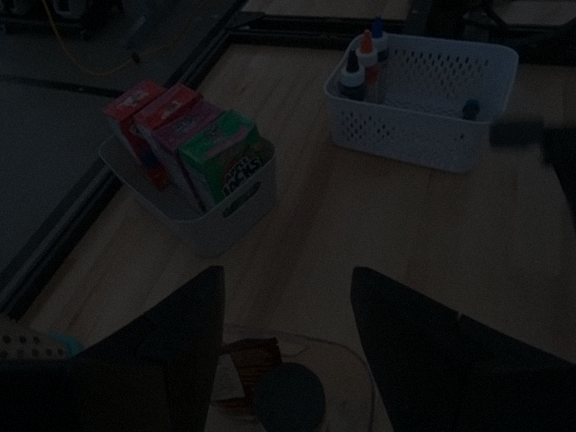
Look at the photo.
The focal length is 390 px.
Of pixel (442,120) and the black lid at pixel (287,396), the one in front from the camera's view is the black lid at pixel (287,396).
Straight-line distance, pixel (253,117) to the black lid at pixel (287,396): 447 mm.
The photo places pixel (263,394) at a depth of 242 mm.
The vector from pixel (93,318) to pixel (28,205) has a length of 1728 mm.
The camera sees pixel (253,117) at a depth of 598 mm.
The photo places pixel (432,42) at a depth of 516 mm.
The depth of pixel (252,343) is 258 mm.
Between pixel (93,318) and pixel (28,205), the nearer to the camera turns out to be pixel (93,318).
